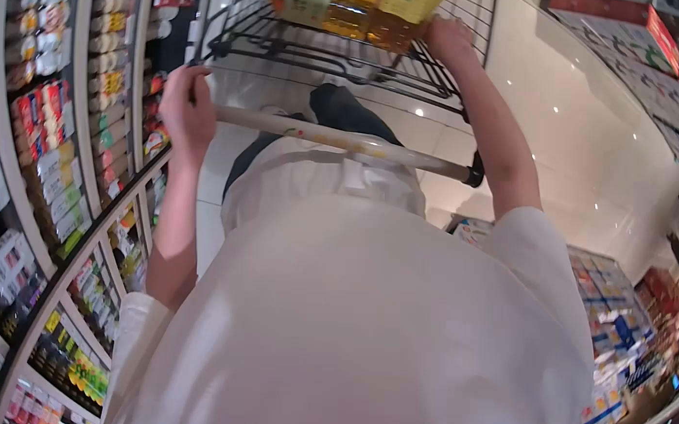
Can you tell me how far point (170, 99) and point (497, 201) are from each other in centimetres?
47.2

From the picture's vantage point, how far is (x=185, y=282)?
0.40 m

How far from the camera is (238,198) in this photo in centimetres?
50.4

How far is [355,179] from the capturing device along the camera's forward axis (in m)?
0.43

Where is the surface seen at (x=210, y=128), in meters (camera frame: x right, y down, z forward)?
(-0.183, -0.119, 0.389)

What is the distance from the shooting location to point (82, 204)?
0.63 meters

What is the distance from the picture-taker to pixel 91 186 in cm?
62.9

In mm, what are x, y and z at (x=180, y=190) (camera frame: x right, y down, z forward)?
(-229, -29, 391)

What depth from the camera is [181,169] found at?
0.39m

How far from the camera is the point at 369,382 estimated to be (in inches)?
6.99

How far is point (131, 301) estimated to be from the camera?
0.28m

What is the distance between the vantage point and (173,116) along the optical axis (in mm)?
367

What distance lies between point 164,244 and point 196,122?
0.18 m

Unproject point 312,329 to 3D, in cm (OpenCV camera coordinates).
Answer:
(-2.0, 9.2, 22.2)
